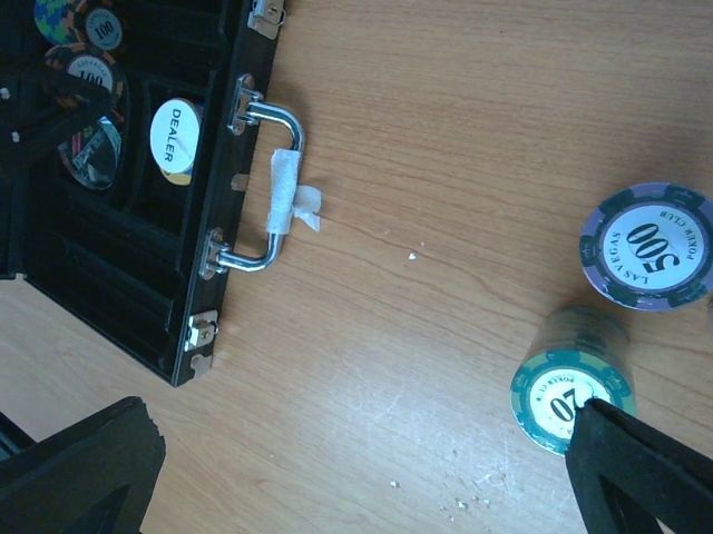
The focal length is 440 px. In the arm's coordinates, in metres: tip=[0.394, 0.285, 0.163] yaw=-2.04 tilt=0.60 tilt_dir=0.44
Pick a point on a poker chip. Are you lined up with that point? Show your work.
Poker chip: at (644, 241)
Going straight down, the gripper lands at: (500, 309)
Error right in the picture ≈ 0.056 m
Error up in the picture ≈ 0.038 m
Picture right, in the arm's axes = (cos(yaw), sin(yaw)) = (cos(-2.04), sin(-2.04)) = (-0.452, -0.892)
Picture up, in the arm's axes = (-sin(yaw), cos(yaw)) = (0.892, -0.452)
Move = error right · picture right + error up · picture up = 0.056 · (-0.452, -0.892) + 0.038 · (0.892, -0.452) = (0.009, -0.067) m
New position = tip + move = (0.394, 0.285) + (0.009, -0.067) = (0.403, 0.218) m
Length of the move = √(0.009² + (-0.067)²) = 0.068 m
Lined up (within 0.02 m)? 0.068 ≥ 0.02, so no
